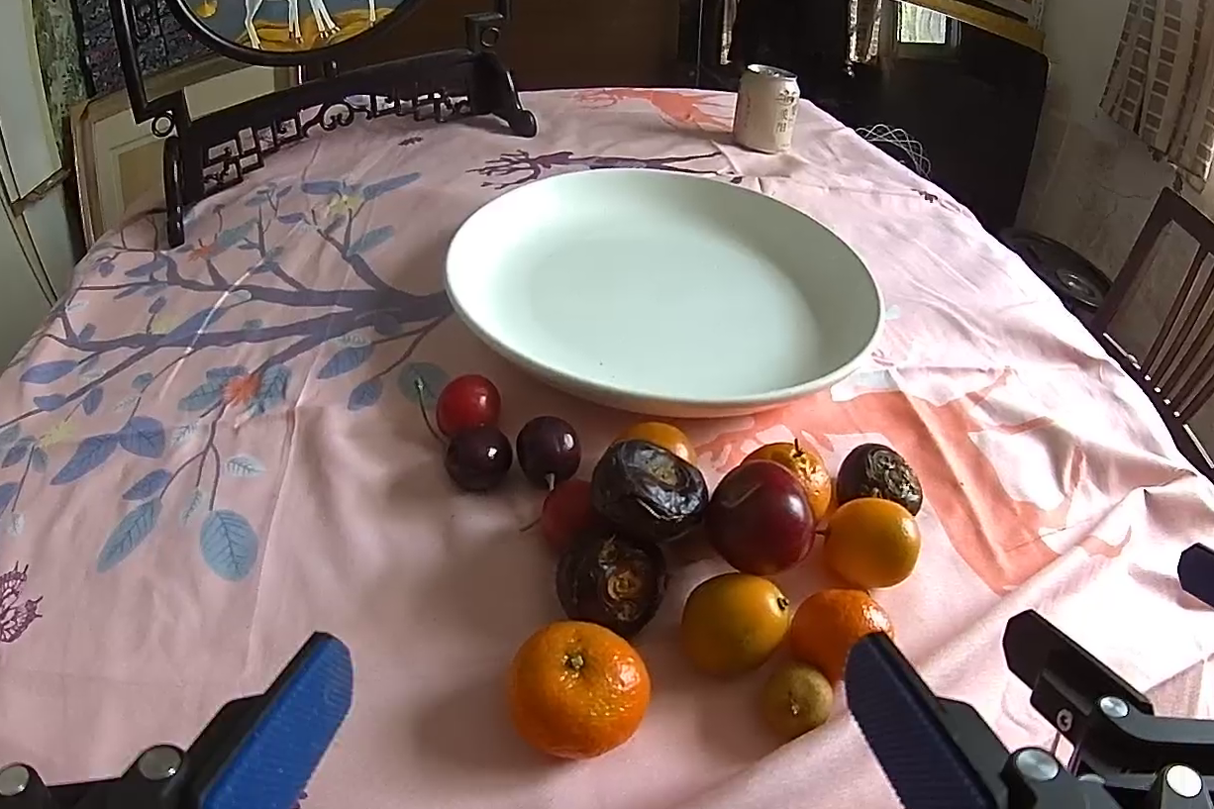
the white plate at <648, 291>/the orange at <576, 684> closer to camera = The orange
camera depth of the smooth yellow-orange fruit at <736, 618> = 7 inches
